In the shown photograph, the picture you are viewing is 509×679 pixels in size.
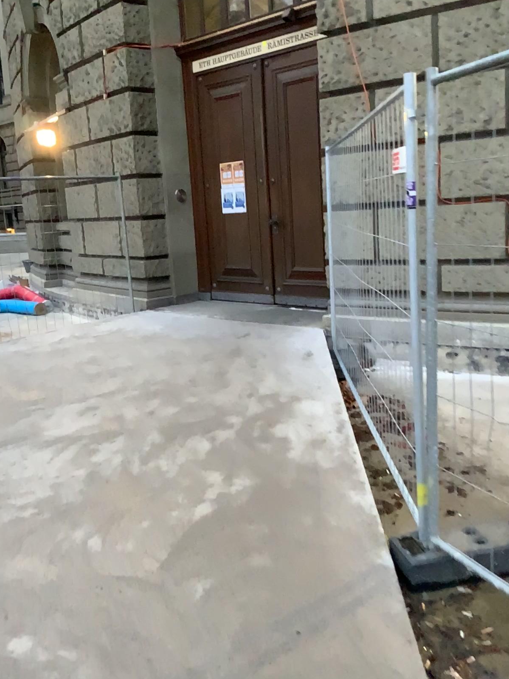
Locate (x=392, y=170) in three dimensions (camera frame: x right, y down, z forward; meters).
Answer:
(0.62, -0.75, 2.97)

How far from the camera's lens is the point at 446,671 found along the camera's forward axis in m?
2.23

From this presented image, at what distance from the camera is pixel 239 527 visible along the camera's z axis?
3018 mm

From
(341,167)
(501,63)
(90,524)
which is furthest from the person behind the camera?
(341,167)

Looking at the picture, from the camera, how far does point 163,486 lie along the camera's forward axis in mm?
3461

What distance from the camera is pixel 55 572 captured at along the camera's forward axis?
2.78 meters

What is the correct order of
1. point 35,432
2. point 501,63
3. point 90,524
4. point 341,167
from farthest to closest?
1. point 35,432
2. point 341,167
3. point 90,524
4. point 501,63

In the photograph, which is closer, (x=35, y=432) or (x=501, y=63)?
(x=501, y=63)

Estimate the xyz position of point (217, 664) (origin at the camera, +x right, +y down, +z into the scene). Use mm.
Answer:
(-117, 1033, 2208)

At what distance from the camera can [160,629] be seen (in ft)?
7.83

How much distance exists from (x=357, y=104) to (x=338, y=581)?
215cm

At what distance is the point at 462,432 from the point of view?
4004 mm

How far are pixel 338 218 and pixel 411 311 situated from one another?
134 centimetres

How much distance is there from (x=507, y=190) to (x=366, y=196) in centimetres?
130

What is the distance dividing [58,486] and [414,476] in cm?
184

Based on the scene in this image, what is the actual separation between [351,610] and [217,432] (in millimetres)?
1822

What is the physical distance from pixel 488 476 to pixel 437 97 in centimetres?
210

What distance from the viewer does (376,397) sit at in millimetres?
3736

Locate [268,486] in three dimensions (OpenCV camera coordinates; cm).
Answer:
(7, 73, 340)

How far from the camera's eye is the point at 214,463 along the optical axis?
3.69 m

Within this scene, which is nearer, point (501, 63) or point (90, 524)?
point (501, 63)

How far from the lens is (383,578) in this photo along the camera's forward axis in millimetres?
2608
